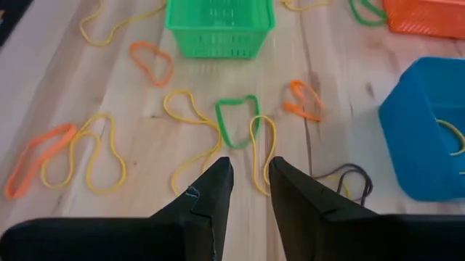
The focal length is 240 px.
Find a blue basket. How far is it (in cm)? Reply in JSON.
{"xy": [425, 98], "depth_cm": 19.5}
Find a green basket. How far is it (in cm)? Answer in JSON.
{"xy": [220, 28], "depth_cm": 23.6}
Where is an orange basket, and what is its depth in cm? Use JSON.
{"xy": [430, 17], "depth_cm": 29.6}
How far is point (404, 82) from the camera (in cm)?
22.1
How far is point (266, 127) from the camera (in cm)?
25.1
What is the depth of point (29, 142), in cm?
23.1
